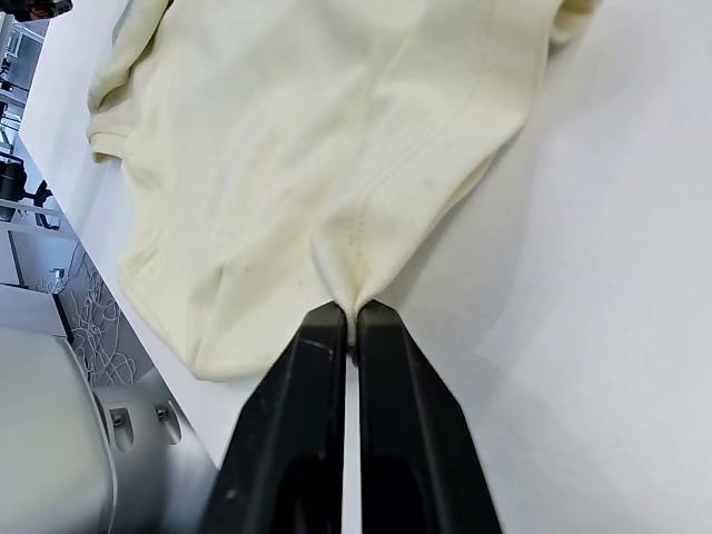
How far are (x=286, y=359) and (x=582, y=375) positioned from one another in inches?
2.90

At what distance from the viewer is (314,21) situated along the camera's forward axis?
0.492 feet

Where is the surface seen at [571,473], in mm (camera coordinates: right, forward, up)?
(54, 84, -47)

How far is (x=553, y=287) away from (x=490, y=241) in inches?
0.83

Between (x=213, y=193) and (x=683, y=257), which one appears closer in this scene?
(x=683, y=257)

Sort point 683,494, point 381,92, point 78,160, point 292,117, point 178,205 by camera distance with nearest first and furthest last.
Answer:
point 683,494 → point 381,92 → point 292,117 → point 178,205 → point 78,160

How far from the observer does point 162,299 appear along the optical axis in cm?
20.2

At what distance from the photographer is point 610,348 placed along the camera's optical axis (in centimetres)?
8.3

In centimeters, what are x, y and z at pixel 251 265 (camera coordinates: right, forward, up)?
(-4.6, 14.9, 1.0)

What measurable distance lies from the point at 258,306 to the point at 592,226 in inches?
4.82

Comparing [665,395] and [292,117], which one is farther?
[292,117]

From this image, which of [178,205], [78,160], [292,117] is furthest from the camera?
[78,160]

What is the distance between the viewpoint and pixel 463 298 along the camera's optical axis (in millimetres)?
103

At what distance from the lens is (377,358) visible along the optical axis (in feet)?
0.231

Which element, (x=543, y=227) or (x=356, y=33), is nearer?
(x=543, y=227)

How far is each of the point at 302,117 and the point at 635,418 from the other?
159 mm

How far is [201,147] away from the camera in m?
0.208

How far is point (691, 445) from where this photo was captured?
72 mm

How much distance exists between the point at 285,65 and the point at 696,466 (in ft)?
0.669

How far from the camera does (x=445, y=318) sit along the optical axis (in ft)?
0.346

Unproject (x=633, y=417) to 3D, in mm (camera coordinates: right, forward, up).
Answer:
(65, 79, -31)

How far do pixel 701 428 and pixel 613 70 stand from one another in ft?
0.290

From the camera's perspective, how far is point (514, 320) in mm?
96
